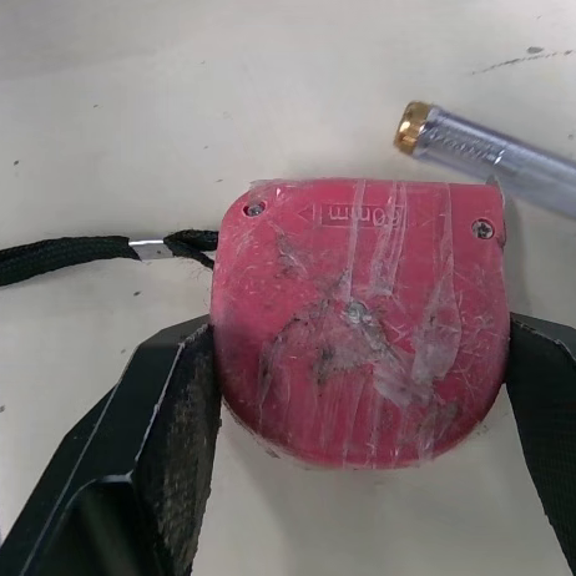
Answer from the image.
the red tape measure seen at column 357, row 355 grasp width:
5 cm
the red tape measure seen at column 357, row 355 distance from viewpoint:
9 cm
